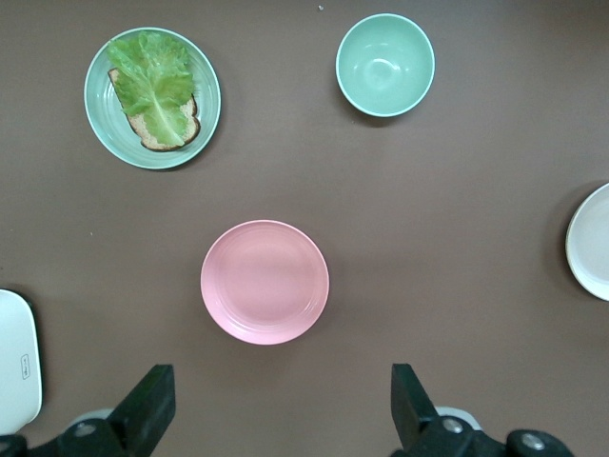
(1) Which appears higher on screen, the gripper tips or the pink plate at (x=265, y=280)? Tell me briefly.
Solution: In the picture, the pink plate at (x=265, y=280) appears higher than the gripper tips.
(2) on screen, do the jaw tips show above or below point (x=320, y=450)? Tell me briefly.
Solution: The jaw tips appear above point (x=320, y=450) in the image.
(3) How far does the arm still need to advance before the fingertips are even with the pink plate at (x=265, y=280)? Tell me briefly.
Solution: 425mm ahead.
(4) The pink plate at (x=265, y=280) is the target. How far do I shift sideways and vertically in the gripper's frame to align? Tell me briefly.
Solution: Go 59mm to the left and 52mm down.
